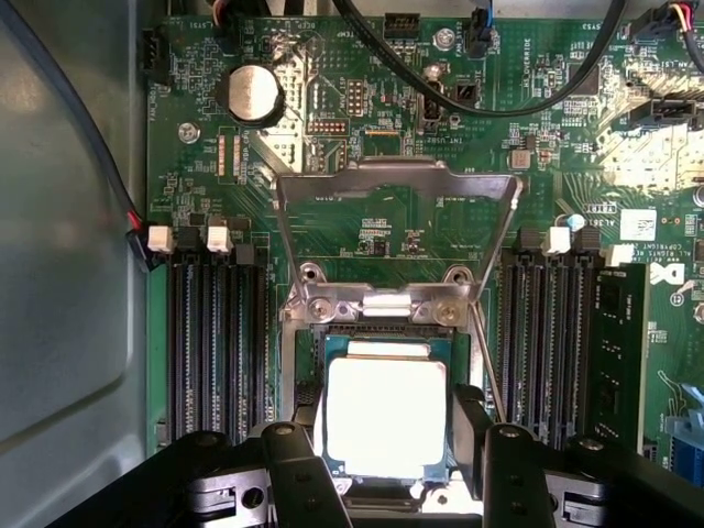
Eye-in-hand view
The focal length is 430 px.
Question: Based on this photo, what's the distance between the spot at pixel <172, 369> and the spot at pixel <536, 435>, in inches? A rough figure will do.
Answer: 5 inches.

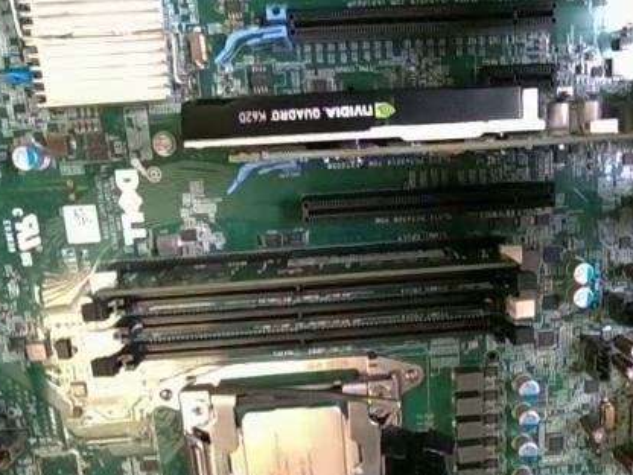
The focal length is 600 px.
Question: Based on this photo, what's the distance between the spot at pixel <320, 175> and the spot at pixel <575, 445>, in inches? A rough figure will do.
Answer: 6 inches.

